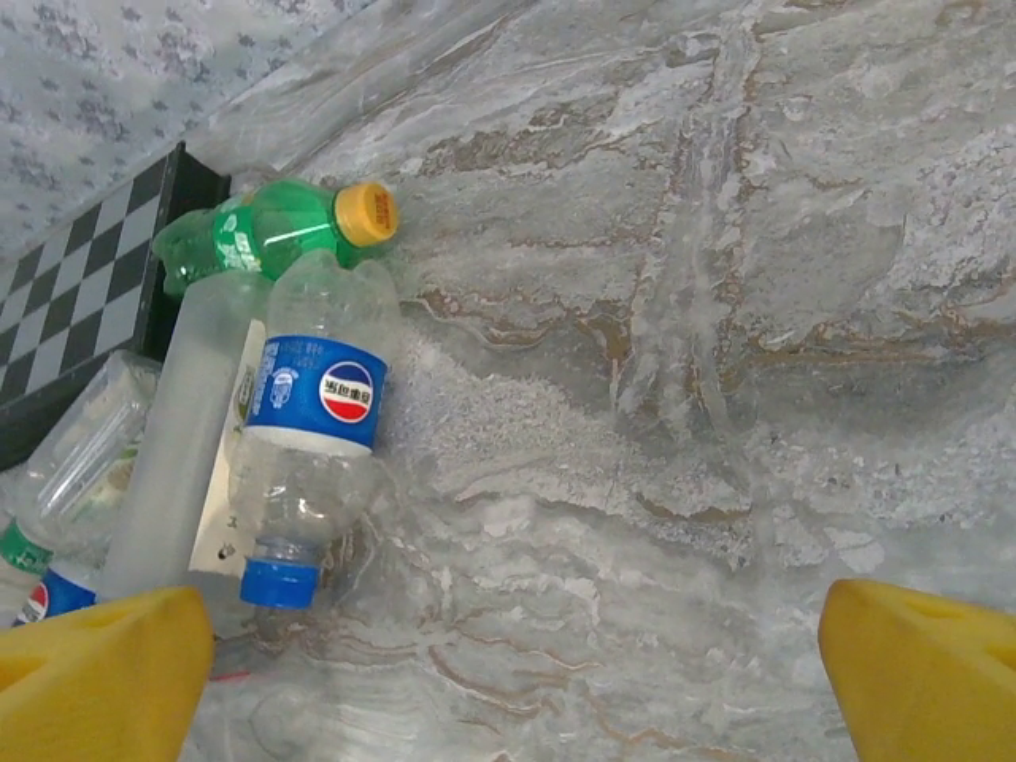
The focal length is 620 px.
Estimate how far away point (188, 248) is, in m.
0.351
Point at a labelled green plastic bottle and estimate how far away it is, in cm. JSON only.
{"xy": [259, 230], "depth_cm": 32.0}
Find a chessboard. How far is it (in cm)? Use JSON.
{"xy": [83, 297], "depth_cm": 43.7}
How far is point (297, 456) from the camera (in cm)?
25.7
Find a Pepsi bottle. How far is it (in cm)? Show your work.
Pixel: (302, 483)
Edges: (273, 607), (351, 270)
Apparent span = sqrt((351 - 273)^2 + (607 - 270)^2) = 346 px
True span ≈ 14.9 cm
Distance from the camera = focal length * true span / apparent span = 620 * 14.9 / 346 = 26.7 cm
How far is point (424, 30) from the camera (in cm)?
41.8
